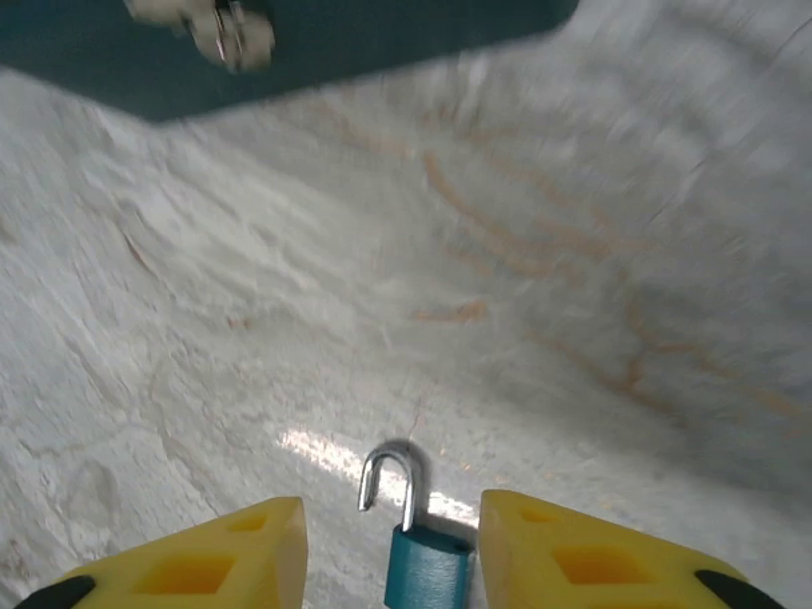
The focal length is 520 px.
Tell me how much farther the gripper must advance to line up with the small blue padlock. [inches] Digits only.

1.5

I'm aiming for the small blue padlock: left or right from here?

right

In the wrist camera image, does the gripper need to move up or down to point straight at the small blue padlock?

down

